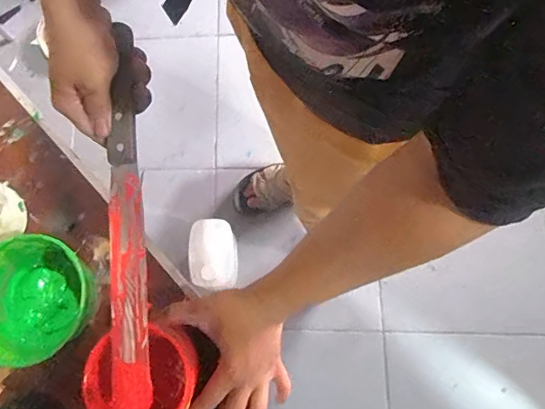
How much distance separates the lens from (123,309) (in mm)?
373

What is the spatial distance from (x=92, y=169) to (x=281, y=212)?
2.320ft

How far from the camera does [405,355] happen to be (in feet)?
3.634

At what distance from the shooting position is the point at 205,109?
1224 millimetres

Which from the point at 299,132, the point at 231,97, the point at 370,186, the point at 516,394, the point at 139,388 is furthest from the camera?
the point at 231,97

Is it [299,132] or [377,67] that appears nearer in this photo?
[377,67]

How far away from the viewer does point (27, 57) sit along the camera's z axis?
1.243m

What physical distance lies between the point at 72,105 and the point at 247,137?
88.9 centimetres

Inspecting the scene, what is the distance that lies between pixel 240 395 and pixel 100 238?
0.209 m

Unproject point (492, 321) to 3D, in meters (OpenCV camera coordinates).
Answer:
(0.499, 0.265, 1.120)

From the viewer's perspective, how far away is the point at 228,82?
1240 millimetres

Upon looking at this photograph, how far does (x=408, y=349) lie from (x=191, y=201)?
24.71 inches

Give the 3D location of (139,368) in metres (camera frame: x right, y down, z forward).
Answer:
(-0.111, 0.134, 0.371)

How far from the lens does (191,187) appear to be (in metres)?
1.181

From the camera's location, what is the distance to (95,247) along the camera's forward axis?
45.8 cm

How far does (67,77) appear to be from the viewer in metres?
0.330

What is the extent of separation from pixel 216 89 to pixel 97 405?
3.278 feet

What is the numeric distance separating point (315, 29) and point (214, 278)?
636 mm

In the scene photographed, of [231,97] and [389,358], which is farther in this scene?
[231,97]

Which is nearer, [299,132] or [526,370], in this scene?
[299,132]

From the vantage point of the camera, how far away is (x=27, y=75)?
1242mm

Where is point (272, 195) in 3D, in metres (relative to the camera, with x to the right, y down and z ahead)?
(-0.005, -0.025, 1.144)

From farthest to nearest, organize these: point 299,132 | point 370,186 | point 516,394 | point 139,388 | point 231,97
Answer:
1. point 231,97
2. point 516,394
3. point 299,132
4. point 139,388
5. point 370,186
